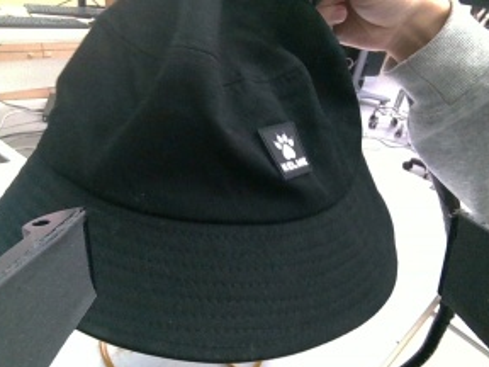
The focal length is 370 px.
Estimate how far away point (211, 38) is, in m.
0.178
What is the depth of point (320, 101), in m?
0.225
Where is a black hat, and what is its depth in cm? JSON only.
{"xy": [209, 170], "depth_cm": 18.0}
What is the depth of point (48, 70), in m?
2.008
